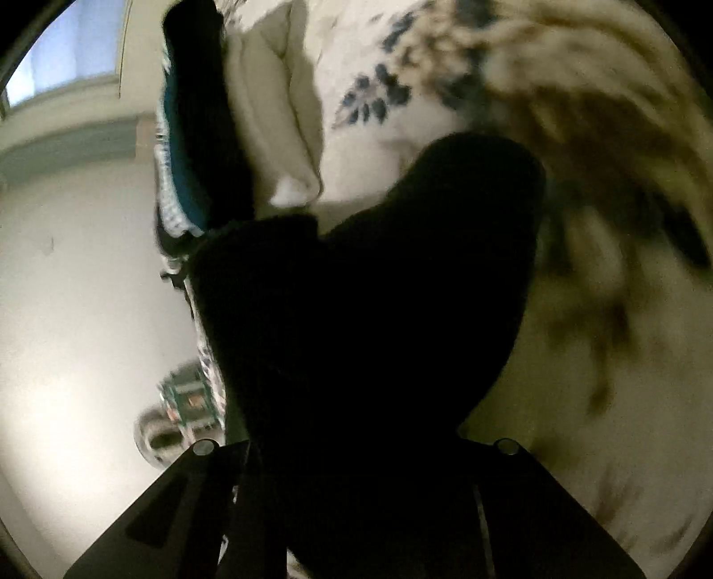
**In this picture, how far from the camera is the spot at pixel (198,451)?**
about 0.071 meters

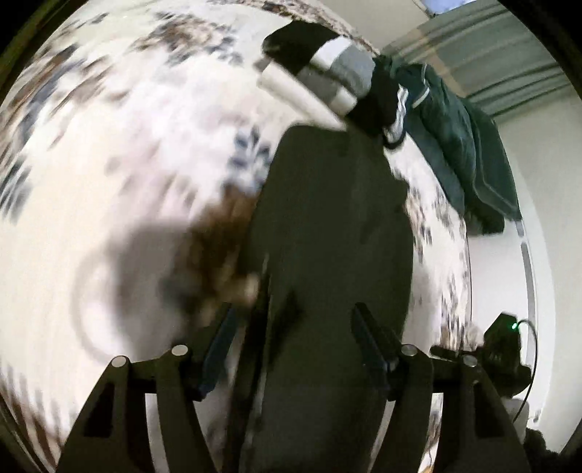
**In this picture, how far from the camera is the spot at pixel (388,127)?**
about 0.293 meters

